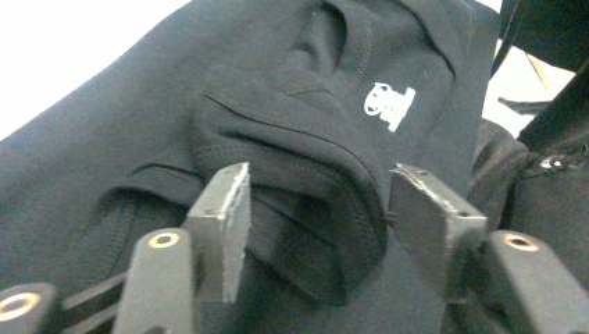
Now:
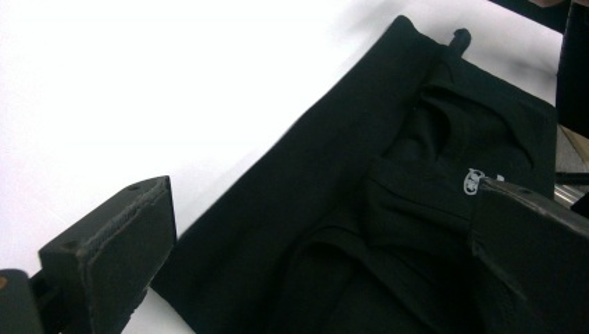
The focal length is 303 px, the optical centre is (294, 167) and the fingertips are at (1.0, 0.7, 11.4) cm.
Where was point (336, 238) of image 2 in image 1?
[156, 180]
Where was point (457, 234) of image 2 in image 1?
[327, 164]
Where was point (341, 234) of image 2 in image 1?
[163, 174]
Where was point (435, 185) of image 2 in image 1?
[303, 100]
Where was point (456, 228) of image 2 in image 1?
[323, 157]
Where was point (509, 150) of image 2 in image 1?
[424, 57]
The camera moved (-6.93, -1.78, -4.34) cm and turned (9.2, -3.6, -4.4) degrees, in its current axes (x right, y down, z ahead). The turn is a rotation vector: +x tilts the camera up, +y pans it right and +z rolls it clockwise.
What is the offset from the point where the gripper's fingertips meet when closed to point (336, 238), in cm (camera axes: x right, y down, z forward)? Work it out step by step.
Same point in image 1: (156, 180)
Lens distortion: small
Without the rotation = (156, 180) rotated by (-9.2, 3.6, 4.4) degrees = (174, 219)
Shift in x = 174 - 336 = -162 px
Pixels from centre = 174 - 294 = -120 px
Depth = (focal length * move right - pixels from centre * move ahead) / shift = (303 * (-6.93) - (-120) * (-4.34)) / (-162) = (-2099.79 - 520.8) / (-162) = -2620.59 / (-162) = 16.2 cm
Right of the camera = (x - centre x) * depth / focal length = (336 - 294) * 16.2 / 303 = 2.2 cm
Down from the camera = (y - centre y) * depth / focal length = (238 - 167) * 16.2 / 303 = 3.8 cm
Offset = (right, down, depth) - fingertips = (2.2, 3.8, 16.2) - (1.0, 0.7, 11.4) = (1.2, 3.1, 4.8) cm
Between the fingers? no
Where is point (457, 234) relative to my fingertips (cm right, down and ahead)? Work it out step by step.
Same point in image 1: (327, 164)
Lens distortion: small
Without the rotation = (327, 164) rotated by (-9.2, 3.6, 4.4) degrees = (345, 217)
Shift in x = 345 - 457 = -112 px
Pixels from centre = 345 - 294 = 51 px
Depth = (focal length * move right - pixels from centre * move ahead) / shift = (303 * (-6.93) - 51 * (-4.34)) / (-112) = (-2099.79 - (-221.34)) / (-112) = -1878.45 / (-112) = 16.8 cm
Right of the camera = (x - centre x) * depth / focal length = (457 - 294) * 16.8 / 303 = 9.0 cm
Down from the camera = (y - centre y) * depth / focal length = (234 - 167) * 16.8 / 303 = 3.7 cm
Offset = (right, down, depth) - fingertips = (9.0, 3.7, 16.8) - (1.0, 0.7, 11.4) = (8.0, 3.0, 5.4) cm
Between the fingers? no
